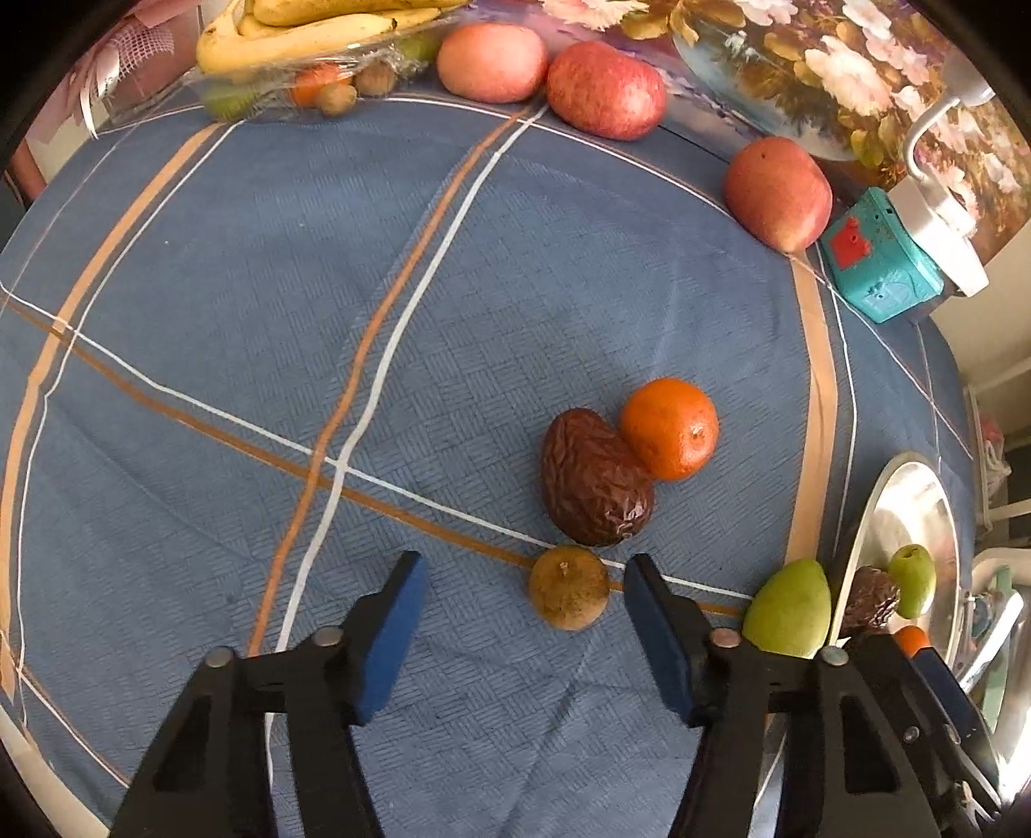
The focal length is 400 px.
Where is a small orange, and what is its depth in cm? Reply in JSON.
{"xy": [671, 426], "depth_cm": 12.1}
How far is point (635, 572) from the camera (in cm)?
10.2
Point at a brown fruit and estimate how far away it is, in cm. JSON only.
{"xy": [567, 577], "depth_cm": 11.2}
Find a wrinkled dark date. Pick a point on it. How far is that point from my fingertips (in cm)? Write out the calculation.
Where the fingertips would meet: pixel (520, 555), depth ≈ 13.1 cm
Wrinkled dark date: pixel (599, 493), depth ≈ 11.3 cm
Ahead = object depth - fingertip depth = 11.3 - 13.1 = -1.8 cm
Right of the fingertips ≈ 2.3 cm
Down from the fingertips ≈ -2.3 cm
Total distance = sqrt(ahead^2 + right^2 + down^2) = sqrt((-1.8)^2 + 2.3^2 + (-2.3)^2) = 3.7 cm
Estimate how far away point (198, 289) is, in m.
0.122
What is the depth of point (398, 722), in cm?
10.8
